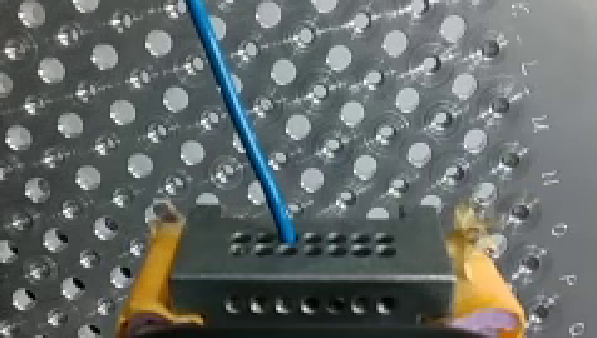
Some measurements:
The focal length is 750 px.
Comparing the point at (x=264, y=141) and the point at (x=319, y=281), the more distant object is the point at (x=264, y=141).
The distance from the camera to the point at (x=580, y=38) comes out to 11.3 inches.
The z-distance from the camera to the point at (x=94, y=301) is 11.6 inches.
